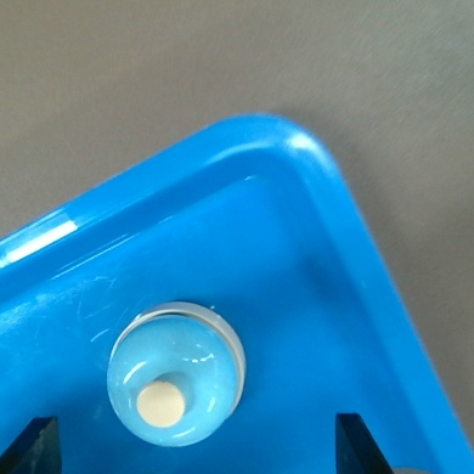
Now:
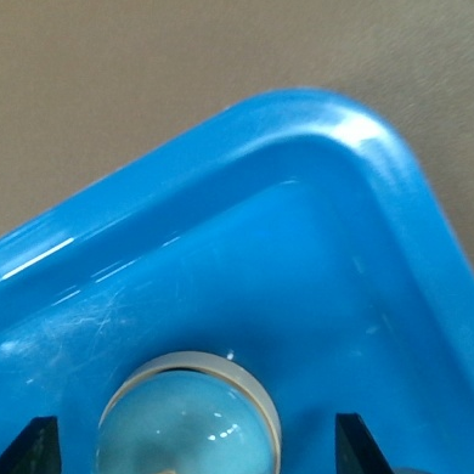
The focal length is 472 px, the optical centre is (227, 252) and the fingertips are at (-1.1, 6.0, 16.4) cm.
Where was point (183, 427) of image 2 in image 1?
[174, 353]
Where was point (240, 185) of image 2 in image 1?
[214, 181]
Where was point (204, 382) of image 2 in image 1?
[189, 323]
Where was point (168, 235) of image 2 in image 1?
[160, 216]
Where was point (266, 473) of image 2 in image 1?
[232, 389]
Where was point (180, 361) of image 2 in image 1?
[171, 308]
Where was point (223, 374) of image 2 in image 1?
[203, 319]
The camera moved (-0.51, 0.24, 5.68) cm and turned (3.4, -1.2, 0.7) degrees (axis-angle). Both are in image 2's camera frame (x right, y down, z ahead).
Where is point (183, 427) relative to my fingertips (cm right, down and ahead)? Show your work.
Match in image 1: (174, 353)
Lens distortion: small
Without the rotation = (174, 353) rotated by (-3.4, 1.2, -0.7) degrees = (185, 383)
Shift in y = 383 − 427 = -44 px
Pixels from centre = 383 − 252 = 131 px
Depth = (focal length × move down − pixels from centre × move ahead) / shift = (472 × 0.24 − 131 × 5.68) / (-44) = (113.28 − 744.08) / (-44) = -630.8 / (-44) = 14.3 cm
Right of the camera = (x − centre x) × depth / focal length = (183 − 227) × 14.3 / 472 = -1.3 cm
Down from the camera = (y − centre y) × depth / focal length = (427 − 252) × 14.3 / 472 = 5.3 cm
Offset = (right, down, depth) − fingertips = (-1.3, 5.3, 14.3) − (-1.1, 6.0, 16.4) = (-0.2, -0.7, -2.1) cm
Between the fingers? yes
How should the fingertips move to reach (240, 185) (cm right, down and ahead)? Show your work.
Match in image 1: (214, 181)
Lens distortion: small
Without the rotation = (214, 181) rotated by (-3.4, 1.2, -0.7) degrees = (223, 210)
Shift in y = 210 − 185 = 25 px
Pixels from centre = 210 − 252 = -42 px
Depth = (focal length × move down − pixels from centre × move ahead) / shift = (472 × 0.24 − (-42) × 5.68) / 25 = (113.28 − (-238.56)) / 25 = 351.84 / 25 = 14.1 cm
Right of the camera = (x − centre x) × depth / focal length = (240 − 227) × 14.1 / 472 = 0.4 cm
Down from the camera = (y − centre y) × depth / focal length = (185 − 252) × 14.1 / 472 = -2.0 cm
Offset = (right, down, depth) − fingertips = (0.4, -2.0, 14.1) − (-1.1, 6.0, 16.4) = (1.5, -8.0, -2.3) cm
Between the fingers? no
